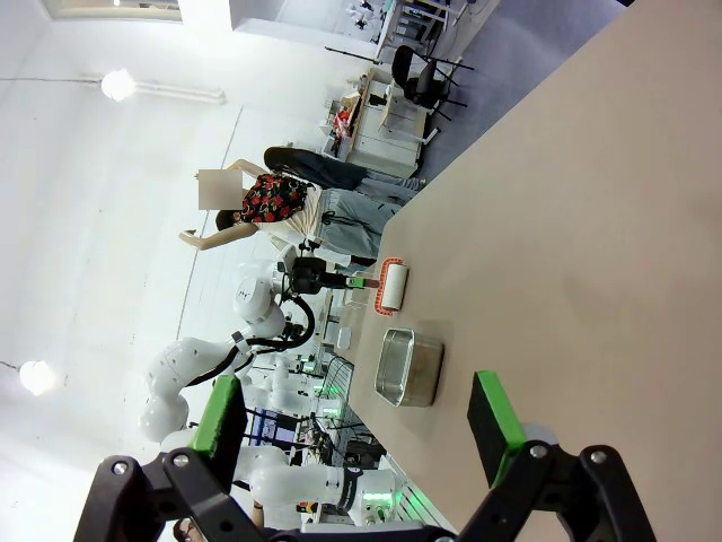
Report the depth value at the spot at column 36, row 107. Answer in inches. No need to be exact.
Approximately 135 in.

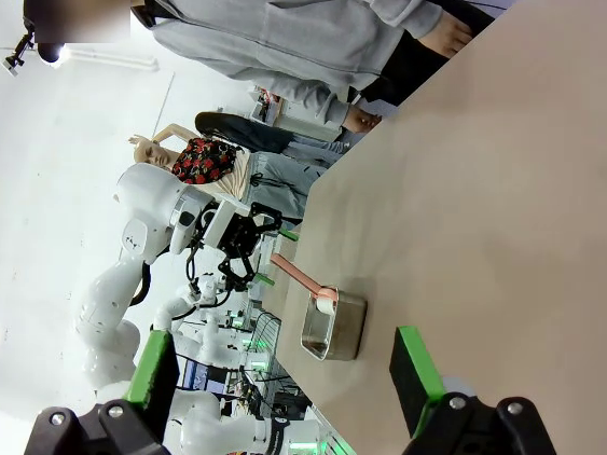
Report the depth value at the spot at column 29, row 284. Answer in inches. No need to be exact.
Approximately 141 in.

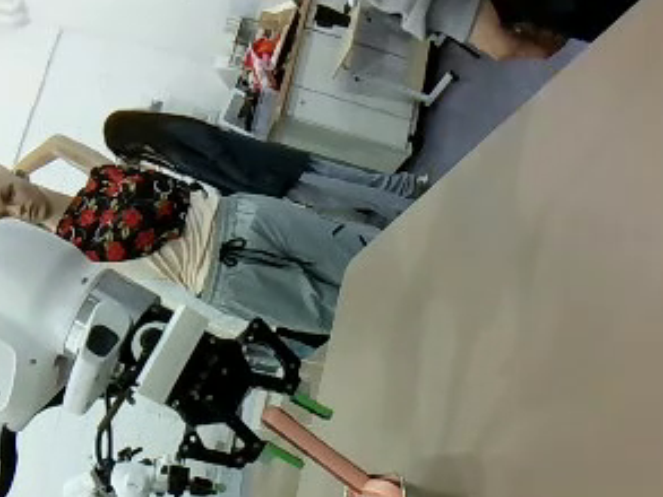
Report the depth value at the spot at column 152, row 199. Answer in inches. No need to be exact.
Approximately 81 in.

